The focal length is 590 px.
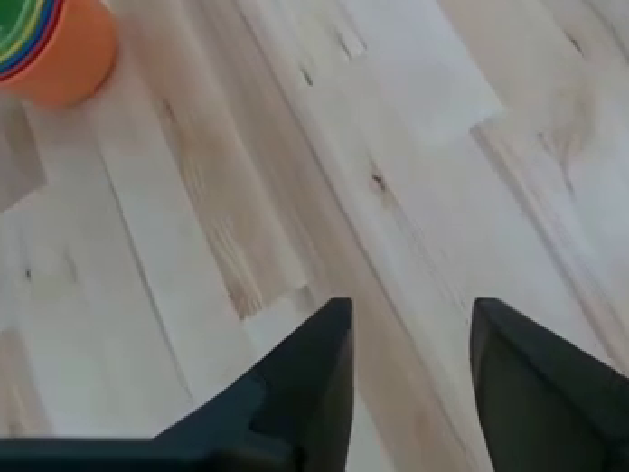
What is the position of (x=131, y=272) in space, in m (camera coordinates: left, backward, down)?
(0.107, -0.354, 0.021)

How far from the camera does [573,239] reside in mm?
264

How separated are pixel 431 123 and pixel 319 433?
25.3 cm

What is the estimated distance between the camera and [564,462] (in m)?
0.065

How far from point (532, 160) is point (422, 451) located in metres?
0.148

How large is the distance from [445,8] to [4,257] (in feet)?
1.028

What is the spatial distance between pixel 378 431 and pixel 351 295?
67 millimetres

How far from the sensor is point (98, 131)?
382mm

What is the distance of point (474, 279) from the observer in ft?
0.913

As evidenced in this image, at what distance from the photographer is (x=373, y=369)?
0.950 ft

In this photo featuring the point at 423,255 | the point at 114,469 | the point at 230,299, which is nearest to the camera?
the point at 114,469

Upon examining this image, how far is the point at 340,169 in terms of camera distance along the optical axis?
1.032 ft

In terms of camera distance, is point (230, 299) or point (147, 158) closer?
point (230, 299)

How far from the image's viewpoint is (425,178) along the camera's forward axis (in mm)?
296

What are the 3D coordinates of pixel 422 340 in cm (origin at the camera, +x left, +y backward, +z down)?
(-5.3, -28.3, 5.1)

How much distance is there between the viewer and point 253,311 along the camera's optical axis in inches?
12.58

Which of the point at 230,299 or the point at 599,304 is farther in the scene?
the point at 230,299

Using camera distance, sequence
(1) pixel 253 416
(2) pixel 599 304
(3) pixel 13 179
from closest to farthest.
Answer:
(1) pixel 253 416
(2) pixel 599 304
(3) pixel 13 179

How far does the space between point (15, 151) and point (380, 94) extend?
0.253m

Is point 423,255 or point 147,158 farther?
point 147,158

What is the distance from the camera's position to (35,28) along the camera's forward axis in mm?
332

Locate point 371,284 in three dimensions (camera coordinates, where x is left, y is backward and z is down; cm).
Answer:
(-2.9, -29.7, 2.5)

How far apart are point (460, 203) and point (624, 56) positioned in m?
0.105
